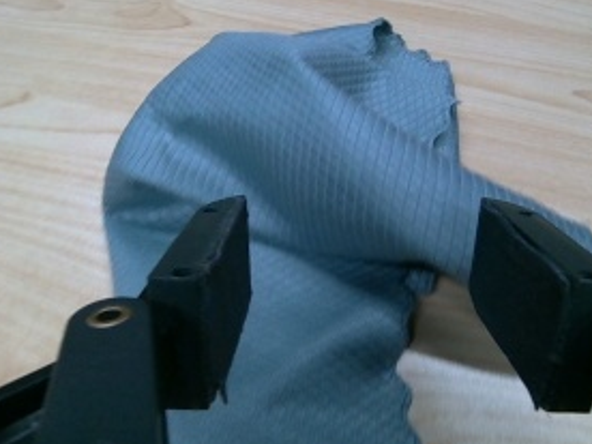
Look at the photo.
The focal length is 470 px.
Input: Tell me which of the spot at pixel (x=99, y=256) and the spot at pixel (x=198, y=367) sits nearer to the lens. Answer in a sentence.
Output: Between the spot at pixel (x=99, y=256) and the spot at pixel (x=198, y=367), the lens is nearest to the spot at pixel (x=198, y=367).
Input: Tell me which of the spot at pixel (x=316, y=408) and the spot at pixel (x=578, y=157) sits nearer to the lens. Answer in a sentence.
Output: Between the spot at pixel (x=316, y=408) and the spot at pixel (x=578, y=157), the lens is nearest to the spot at pixel (x=316, y=408).
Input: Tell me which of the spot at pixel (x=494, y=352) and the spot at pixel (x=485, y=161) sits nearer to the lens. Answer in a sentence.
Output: Between the spot at pixel (x=494, y=352) and the spot at pixel (x=485, y=161), the lens is nearest to the spot at pixel (x=494, y=352).
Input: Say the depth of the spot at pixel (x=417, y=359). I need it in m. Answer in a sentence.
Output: The distance between the lens and the spot at pixel (x=417, y=359) is 0.134 m.
